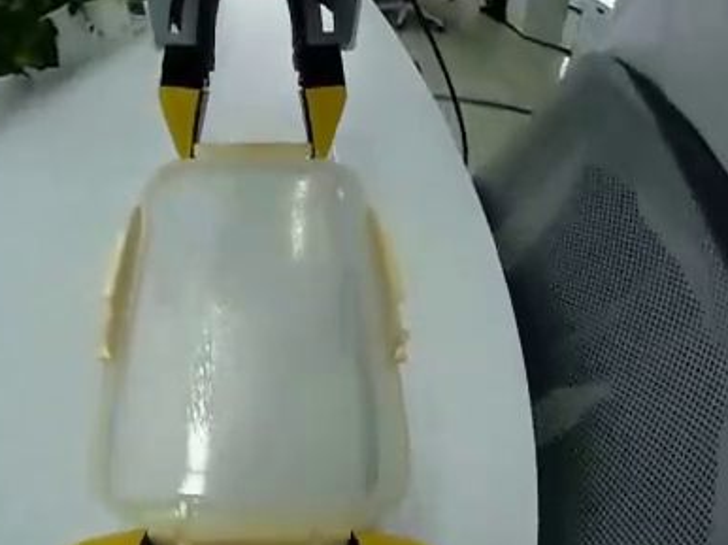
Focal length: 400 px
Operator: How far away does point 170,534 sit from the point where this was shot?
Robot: Roughly 8.7 cm.
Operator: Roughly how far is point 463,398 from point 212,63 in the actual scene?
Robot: About 23.5 cm apart.
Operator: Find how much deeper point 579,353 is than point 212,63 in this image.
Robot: Looks like 6.9 cm.
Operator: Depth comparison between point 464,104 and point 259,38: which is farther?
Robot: I'd go with point 464,104.
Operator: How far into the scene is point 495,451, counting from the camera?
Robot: Close to 21.5 cm.
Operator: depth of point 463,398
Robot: It's 23.2 cm away.
